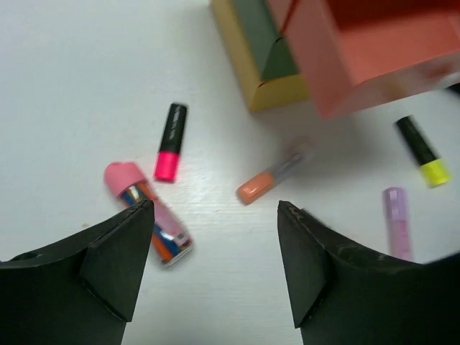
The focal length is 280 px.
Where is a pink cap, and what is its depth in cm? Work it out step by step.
Position in the image: (120, 175)
Opposite edges: (107, 184), (137, 166)
Apparent size = √((137 − 107)² + (184 − 166)²) = 35 px
Actual size ≈ 3.9 cm
Depth = focal length × actual size ÷ apparent size = 280 × 3.9 ÷ 35 = 31.2 cm
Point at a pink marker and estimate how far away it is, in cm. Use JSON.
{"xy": [395, 195], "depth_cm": 36.9}
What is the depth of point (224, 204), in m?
0.359
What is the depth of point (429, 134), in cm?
41.6
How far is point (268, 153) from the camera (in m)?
0.383
